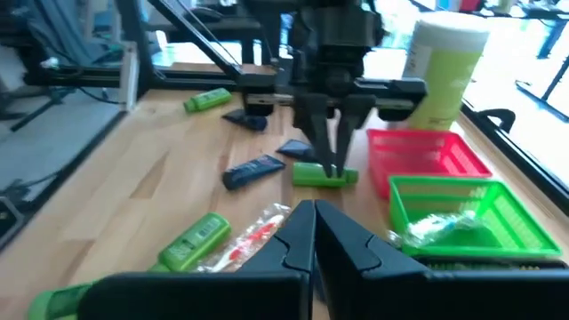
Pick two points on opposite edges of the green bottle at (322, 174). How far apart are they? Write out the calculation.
True span ≈ 9.5 cm
Endpoints: (292, 173), (357, 177)
Span in pixels = sqrt((357 - 292)^2 + (177 - 173)^2) = 65 px
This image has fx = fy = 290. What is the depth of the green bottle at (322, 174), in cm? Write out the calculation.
Distance = focal length * true span / span in pixels = 290 * 9.5 / 65 = 42.4 cm
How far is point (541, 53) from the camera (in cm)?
335.2
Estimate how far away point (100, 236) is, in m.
0.341
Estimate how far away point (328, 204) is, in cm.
10.0
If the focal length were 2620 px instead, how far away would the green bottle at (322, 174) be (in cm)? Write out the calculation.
Distance = focal length * true span / span in pixels = 2620 * 9.5 / 65 = 382.9 cm
